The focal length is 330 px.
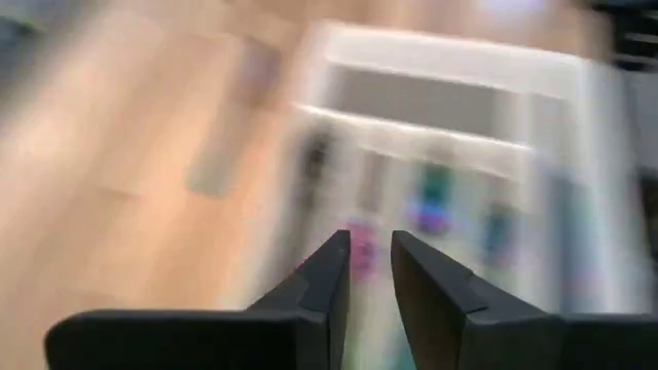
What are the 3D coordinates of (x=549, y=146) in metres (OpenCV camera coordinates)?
(0.244, -0.047, 0.371)

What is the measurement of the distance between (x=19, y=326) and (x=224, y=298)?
0.581ft

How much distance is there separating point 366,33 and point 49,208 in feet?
1.371

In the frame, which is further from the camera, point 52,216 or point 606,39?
point 606,39

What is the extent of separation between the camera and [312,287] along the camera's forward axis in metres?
0.067

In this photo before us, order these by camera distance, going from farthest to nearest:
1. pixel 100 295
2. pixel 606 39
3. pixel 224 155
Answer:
pixel 606 39, pixel 224 155, pixel 100 295

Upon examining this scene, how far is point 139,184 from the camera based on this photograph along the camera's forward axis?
0.350 meters

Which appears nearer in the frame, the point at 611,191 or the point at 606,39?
the point at 611,191

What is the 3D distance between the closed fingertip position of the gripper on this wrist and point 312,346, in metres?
0.064

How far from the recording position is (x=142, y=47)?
1.400 ft

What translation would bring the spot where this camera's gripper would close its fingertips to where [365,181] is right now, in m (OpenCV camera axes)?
(0.025, -0.026, 0.239)

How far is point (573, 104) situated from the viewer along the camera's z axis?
0.396 metres

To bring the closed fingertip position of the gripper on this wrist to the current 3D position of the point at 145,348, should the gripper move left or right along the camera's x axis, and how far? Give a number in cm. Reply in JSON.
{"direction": "left", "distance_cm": 3.0}

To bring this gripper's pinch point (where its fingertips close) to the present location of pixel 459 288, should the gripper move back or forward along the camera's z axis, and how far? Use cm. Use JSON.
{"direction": "back", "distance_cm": 4.3}

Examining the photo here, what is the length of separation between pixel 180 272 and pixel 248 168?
12.3 centimetres

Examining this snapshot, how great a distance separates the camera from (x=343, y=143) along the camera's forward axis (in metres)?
0.368

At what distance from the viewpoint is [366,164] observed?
35.7cm

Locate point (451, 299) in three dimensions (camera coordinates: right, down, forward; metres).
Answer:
(0.023, 0.021, 0.062)

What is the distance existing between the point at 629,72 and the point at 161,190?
1.910ft

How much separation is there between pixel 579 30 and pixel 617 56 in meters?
0.059

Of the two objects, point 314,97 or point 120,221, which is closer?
point 120,221

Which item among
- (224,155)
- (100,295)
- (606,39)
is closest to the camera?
(100,295)

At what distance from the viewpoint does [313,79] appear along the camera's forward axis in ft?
1.334

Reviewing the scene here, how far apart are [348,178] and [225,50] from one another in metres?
0.238

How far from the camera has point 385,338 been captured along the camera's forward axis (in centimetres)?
28.5

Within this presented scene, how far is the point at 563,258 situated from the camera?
31.8 centimetres

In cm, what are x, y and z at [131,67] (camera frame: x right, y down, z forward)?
(-25.2, -15.2, 41.3)
